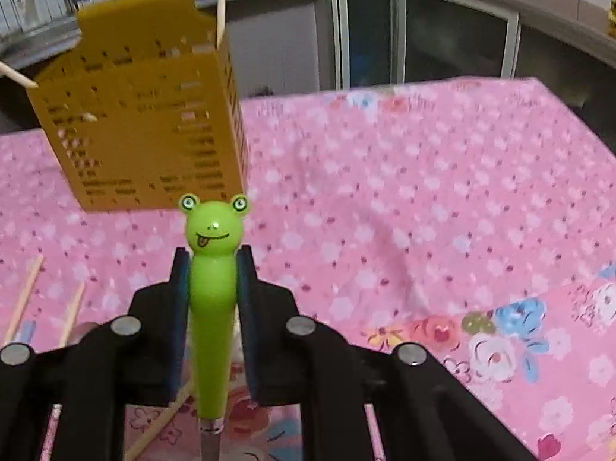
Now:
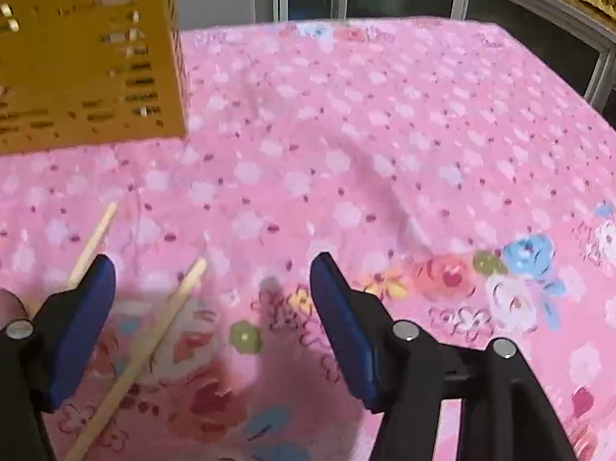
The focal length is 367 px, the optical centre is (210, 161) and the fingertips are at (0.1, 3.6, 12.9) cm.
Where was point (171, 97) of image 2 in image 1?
[233, 176]
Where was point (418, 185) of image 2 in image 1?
[429, 254]
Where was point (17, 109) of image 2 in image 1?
[105, 178]
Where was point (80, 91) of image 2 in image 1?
[158, 168]
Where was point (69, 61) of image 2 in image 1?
[150, 146]
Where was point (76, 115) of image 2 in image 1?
[155, 186]
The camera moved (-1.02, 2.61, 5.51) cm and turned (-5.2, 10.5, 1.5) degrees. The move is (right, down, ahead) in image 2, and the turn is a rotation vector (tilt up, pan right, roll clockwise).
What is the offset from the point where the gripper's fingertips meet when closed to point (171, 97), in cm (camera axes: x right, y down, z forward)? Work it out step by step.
In image 1: (233, 176)
Lens distortion: small
Without the rotation = (233, 176) rotated by (5.2, -10.5, -1.5) degrees = (165, 143)
Shift in y = 143 - 97 = 46 px
Pixels from centre = 143 - 161 = -18 px
Depth = (focal length * move down - pixels from centre * move ahead) / shift = (367 * 2.61 - (-18) * 5.51) / 46 = (957.87 - (-99.18)) / 46 = 1057.05 / 46 = 23.0 cm
Right of the camera = (x - centre x) * depth / focal length = (171 - 210) * 23.0 / 367 = -2.4 cm
Down from the camera = (y - centre y) * depth / focal length = (97 - 161) * 23.0 / 367 = -4.0 cm
From the fingertips = (right, down, depth) - fingertips = (-2.4, -4.0, 23.0) - (0.1, 3.6, 12.9) = (-2.5, -7.6, 10.1) cm
Between the fingers? no
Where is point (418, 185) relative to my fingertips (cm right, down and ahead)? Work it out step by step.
In image 1: (429, 254)
Lens distortion: too large to triangulate
Depth by eye ~ 18.9 cm
Right of the camera ~ 12.1 cm
Down from the camera ~ 1.4 cm
From the fingertips = (right, down, depth) - fingertips = (12.1, 1.4, 18.9) - (0.1, 3.6, 12.9) = (12.0, -2.2, 6.0) cm
Between the fingers? no
